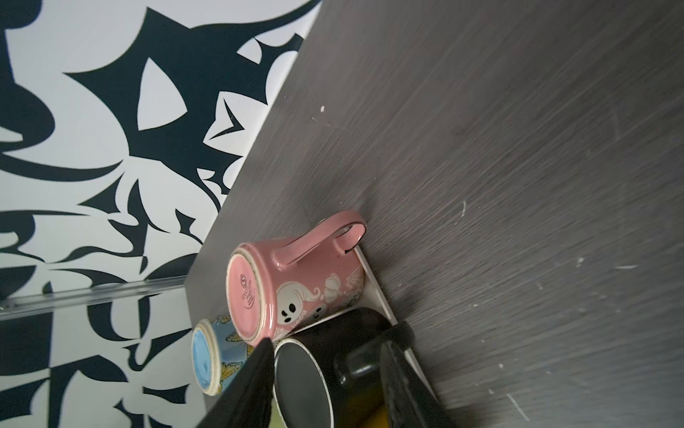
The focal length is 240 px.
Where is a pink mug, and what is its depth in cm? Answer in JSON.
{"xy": [293, 280], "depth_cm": 20.1}
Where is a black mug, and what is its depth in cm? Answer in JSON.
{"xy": [328, 385], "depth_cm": 17.3}
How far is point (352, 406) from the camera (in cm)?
17.8
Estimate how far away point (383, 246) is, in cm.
25.0
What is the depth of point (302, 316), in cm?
20.8
